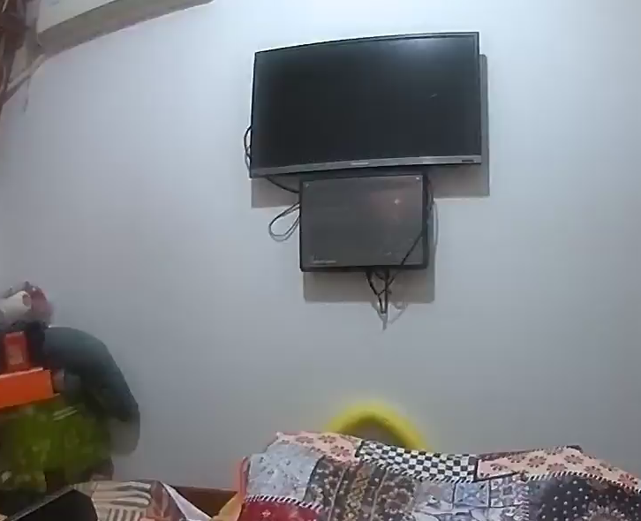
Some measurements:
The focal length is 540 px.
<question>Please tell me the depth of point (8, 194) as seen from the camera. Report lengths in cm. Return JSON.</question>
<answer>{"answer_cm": 217.8}</answer>
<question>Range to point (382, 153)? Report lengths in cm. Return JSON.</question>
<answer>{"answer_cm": 164.3}</answer>
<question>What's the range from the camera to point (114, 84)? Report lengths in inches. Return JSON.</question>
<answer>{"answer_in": 80.2}</answer>
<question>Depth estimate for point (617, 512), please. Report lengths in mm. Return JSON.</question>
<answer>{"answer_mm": 739}</answer>
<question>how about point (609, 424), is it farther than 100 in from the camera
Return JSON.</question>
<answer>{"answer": false}</answer>
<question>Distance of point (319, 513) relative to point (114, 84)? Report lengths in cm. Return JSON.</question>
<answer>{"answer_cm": 186.2}</answer>
